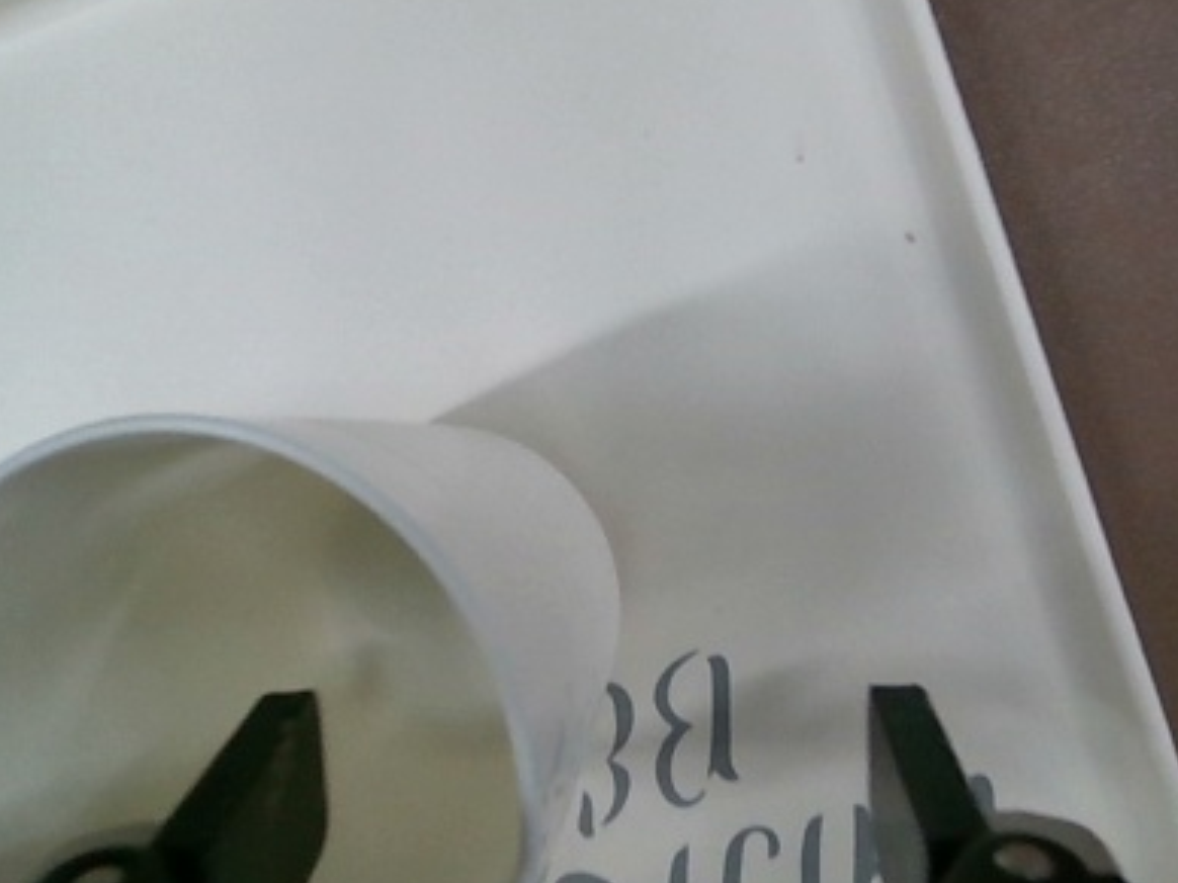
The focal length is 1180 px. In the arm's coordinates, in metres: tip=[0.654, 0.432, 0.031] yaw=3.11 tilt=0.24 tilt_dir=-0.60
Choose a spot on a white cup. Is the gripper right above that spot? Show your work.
White cup: at (147, 575)
Going straight down, the gripper lands at: (591, 726)
Gap right in the picture: about -0.060 m
Gap up in the picture: about 0.023 m
Picture right, in the arm's axes = (cos(yaw), sin(yaw)) = (cos(3.11), sin(3.11)) = (-1.000, 0.032)
Picture up, in the arm's axes = (-sin(yaw), cos(yaw)) = (-0.032, -1.000)
Move = gap right * picture right + gap up * picture up = -0.060 * (-1.000, 0.032) + 0.023 * (-0.032, -1.000) = (0.059, -0.025) m
New position = tip + move = (0.654, 0.432) + (0.059, -0.025) = (0.713, 0.407) m
Length of the move = sqrt(0.059^2 + (-0.025)^2) = 0.064 m
Lined up (within 0.02 m)? 0.064 >= 0.02, so no
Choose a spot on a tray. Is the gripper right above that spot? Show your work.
Tray: at (511, 98)
Going straight down, the gripper lands at: (591, 726)
Gap right in the picture: about -0.020 m
Gap up in the picture: about 0.093 m
Picture right, in the arm's axes = (cos(yaw), sin(yaw)) = (cos(3.11), sin(3.11)) = (-1.000, 0.032)
Picture up, in the arm's axes = (-sin(yaw), cos(yaw)) = (-0.032, -1.000)
Move = gap right * picture right + gap up * picture up = -0.020 * (-1.000, 0.032) + 0.093 * (-0.032, -1.000) = (0.017, -0.094) m
New position = tip + move = (0.654, 0.432) + (0.017, -0.094) = (0.671, 0.338) m
Length of the move = sqrt(0.017^2 + (-0.094)^2) = 0.096 m
Lined up (within 0.02 m)? 0.096 >= 0.02, so no
